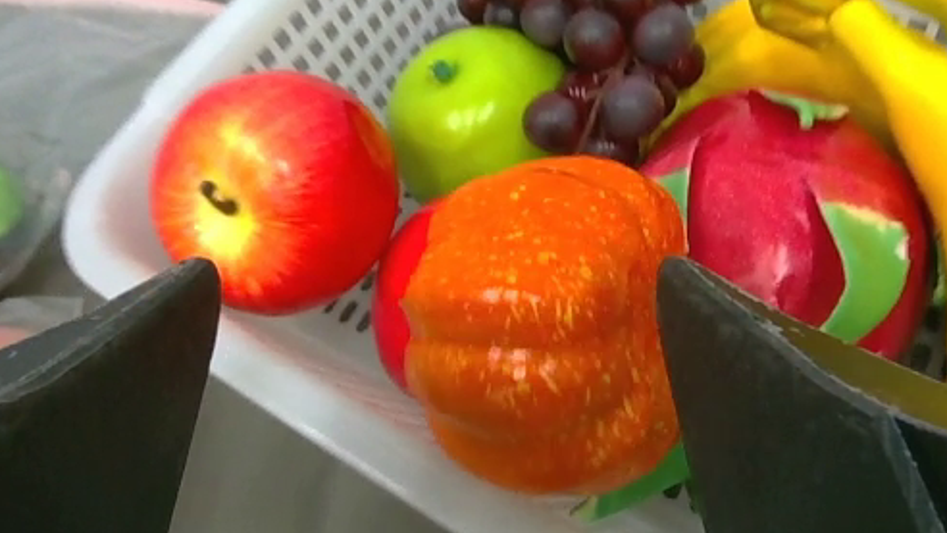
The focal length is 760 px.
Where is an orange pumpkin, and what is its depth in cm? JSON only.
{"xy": [536, 368], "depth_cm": 14.8}
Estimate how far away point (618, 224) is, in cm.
16.0
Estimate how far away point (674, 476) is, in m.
0.19
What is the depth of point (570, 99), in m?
0.25
